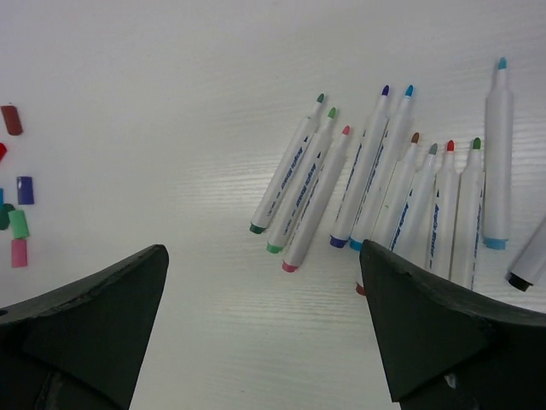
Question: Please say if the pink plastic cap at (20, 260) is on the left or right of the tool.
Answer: left

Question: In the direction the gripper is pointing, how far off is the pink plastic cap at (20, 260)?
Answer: roughly 108 mm

